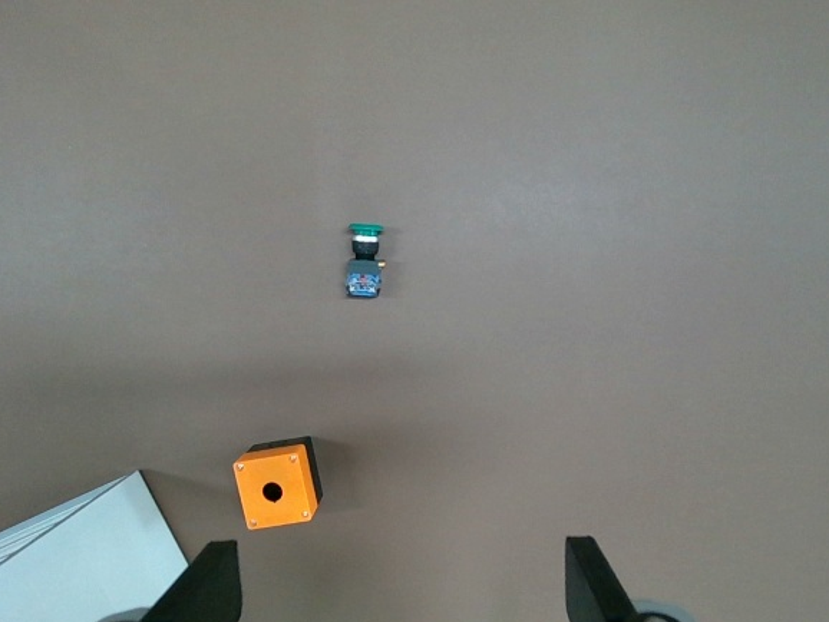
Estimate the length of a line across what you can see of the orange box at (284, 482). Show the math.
True size ≈ 8.5 cm
Endpoints: (239, 491), (317, 476)
Size in pixels = √((317 − 239)² + (491 − 476)²) = 79 px
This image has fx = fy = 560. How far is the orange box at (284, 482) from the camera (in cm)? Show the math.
Depth = focal length × true size ÷ size in pixels = 560 × 8.5 ÷ 79 = 60.3 cm
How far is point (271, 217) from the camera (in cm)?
61.8
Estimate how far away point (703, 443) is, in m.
0.65
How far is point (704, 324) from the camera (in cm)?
63.0
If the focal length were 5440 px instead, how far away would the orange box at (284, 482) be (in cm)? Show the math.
Depth = focal length × true size ÷ size in pixels = 5440 × 8.5 ÷ 79 = 585.3 cm
